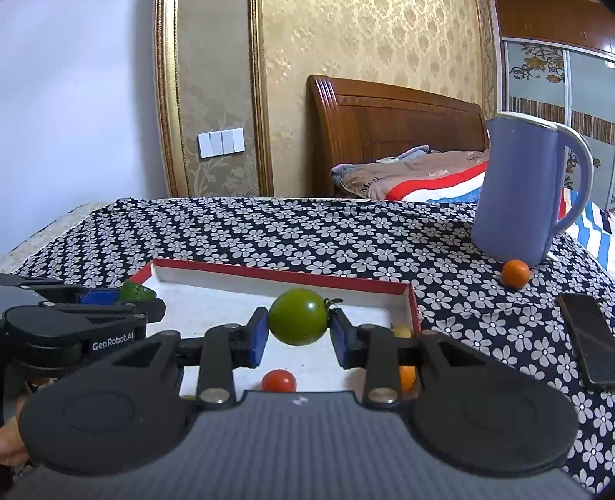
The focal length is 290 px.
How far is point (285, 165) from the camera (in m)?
1.210
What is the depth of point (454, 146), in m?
1.690
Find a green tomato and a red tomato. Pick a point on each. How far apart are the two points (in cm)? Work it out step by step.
Green tomato: pixel (298, 315), depth ≈ 13.1 cm
Red tomato: pixel (278, 380), depth ≈ 20.1 cm
Gap across the image ≈ 7.3 cm
Depth gap = 20.1 - 13.1 = 7.0 cm
Distance = √(gap across the image² + depth gap²) = √(7.3² + 7.0²) = 10.1 cm
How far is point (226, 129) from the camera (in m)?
0.984
